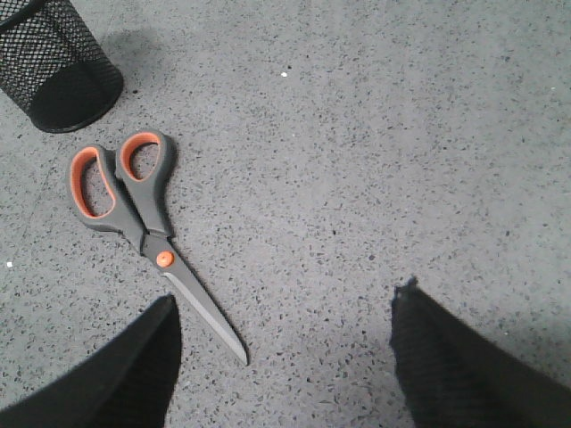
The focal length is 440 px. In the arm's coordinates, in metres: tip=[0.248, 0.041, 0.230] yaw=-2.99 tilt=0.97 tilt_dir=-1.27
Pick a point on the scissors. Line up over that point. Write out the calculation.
Scissors: pixel (137, 216)
Where the gripper would land: (347, 402)
Error right in the image ≈ -0.124 m
Error up in the image ≈ 0.120 m
Image right, in the arm's axes = (cos(yaw), sin(yaw)) = (cos(-2.99), sin(-2.99)) = (-0.989, -0.151)
Image up, in the arm's axes = (-sin(yaw), cos(yaw)) = (0.151, -0.989)
Move = error right * image right + error up * image up = -0.124 * (-0.989, -0.151) + 0.120 * (0.151, -0.989) = (0.141, -0.100) m
Target = tip + move = (0.248, 0.041) + (0.141, -0.100) = (0.389, -0.059) m
Distance to move = sqrt(0.141^2 + (-0.100)^2) = 0.173 m
Lined up before the move (within 0.02 m)? 0.173 >= 0.02, so no
